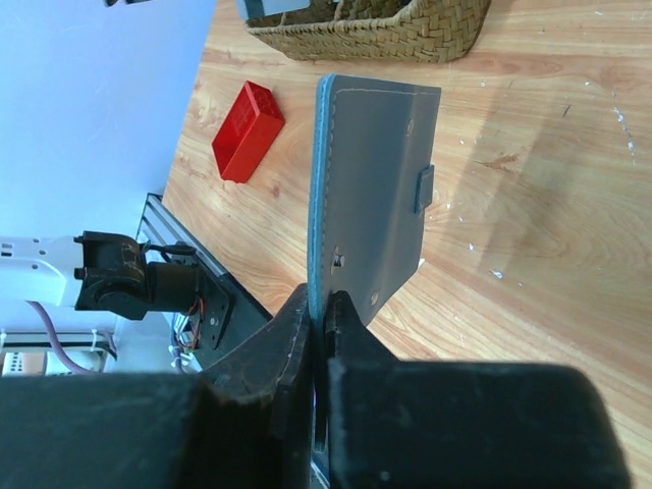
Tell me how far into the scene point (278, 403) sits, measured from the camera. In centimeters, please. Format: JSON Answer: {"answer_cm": 5.9}
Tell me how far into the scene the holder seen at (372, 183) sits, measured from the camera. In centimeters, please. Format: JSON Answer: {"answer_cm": 14.0}
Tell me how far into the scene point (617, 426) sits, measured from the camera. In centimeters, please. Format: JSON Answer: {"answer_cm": 20.6}
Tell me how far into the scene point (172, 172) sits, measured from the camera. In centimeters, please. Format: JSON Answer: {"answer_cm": 73.8}
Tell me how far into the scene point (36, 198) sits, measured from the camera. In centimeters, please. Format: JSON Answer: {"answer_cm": 71.3}
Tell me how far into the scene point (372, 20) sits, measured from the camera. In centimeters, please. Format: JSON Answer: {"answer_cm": 29.1}
